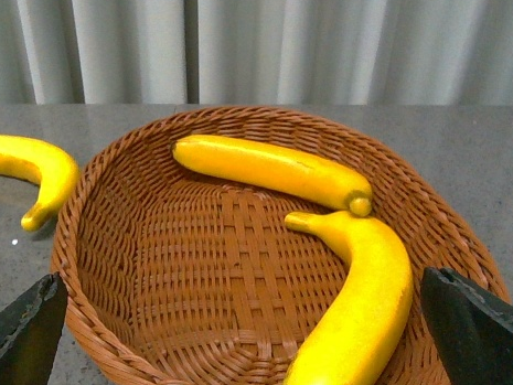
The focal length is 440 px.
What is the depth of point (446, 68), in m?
0.639
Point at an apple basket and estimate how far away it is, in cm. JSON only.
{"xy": [198, 296], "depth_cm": 30.3}
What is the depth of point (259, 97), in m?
0.679
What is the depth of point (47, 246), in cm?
36.6
